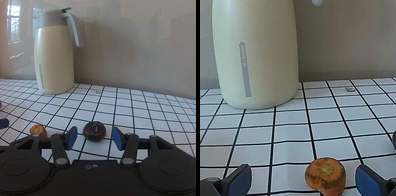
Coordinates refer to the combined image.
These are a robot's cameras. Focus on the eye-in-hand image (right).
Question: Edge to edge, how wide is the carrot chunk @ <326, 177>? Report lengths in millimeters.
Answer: 38

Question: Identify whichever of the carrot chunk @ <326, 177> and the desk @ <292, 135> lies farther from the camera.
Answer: desk

